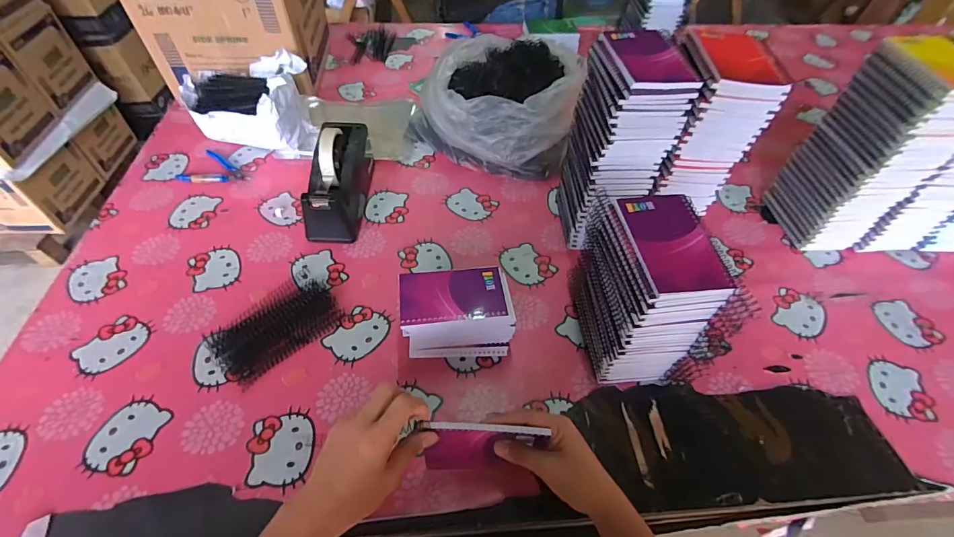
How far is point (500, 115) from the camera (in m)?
0.748
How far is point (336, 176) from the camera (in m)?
0.650
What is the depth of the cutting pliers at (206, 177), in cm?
75.7
